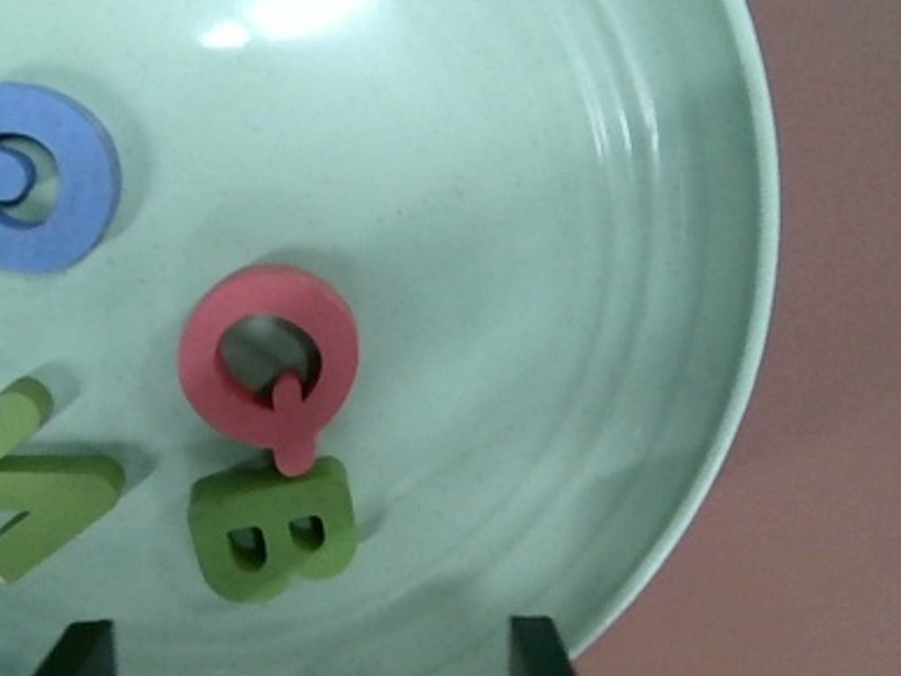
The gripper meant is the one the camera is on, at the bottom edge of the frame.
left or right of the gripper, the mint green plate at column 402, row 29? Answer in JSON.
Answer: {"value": "right"}
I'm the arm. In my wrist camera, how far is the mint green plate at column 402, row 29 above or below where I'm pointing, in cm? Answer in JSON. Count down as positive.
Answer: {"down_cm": -11.1}
